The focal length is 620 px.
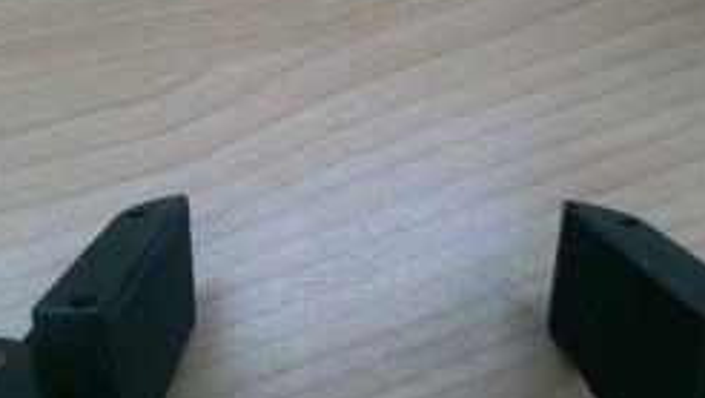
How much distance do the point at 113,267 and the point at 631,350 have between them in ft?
0.207

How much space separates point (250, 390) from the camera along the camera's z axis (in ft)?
0.329

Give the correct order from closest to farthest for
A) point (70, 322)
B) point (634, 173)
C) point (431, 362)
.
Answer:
point (70, 322) → point (431, 362) → point (634, 173)

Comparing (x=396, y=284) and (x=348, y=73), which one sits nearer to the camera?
(x=396, y=284)

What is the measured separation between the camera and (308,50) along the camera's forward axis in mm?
139

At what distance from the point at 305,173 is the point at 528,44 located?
6.1 centimetres

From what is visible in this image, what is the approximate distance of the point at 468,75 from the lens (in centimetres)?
13.7

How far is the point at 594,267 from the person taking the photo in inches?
3.32

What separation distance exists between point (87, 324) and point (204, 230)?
0.174 ft

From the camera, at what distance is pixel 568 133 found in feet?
0.430

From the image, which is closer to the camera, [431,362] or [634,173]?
[431,362]

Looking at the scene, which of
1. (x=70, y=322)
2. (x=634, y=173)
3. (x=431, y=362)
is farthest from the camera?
(x=634, y=173)

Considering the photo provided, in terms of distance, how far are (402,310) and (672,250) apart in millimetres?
45

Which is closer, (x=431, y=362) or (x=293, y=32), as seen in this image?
(x=431, y=362)

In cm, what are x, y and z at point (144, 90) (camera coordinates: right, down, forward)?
(-4.4, -2.3, 13.0)

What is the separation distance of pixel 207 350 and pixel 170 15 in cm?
8.0

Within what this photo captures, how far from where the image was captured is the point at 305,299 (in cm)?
10.9

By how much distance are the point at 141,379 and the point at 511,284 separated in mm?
68

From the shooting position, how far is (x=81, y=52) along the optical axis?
13.4cm

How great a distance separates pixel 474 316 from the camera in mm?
110

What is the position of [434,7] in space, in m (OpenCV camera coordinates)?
(0.019, -0.045, 0.148)

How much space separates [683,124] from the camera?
0.134 metres

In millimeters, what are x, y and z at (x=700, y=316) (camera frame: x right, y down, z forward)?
(36, 12, 67)
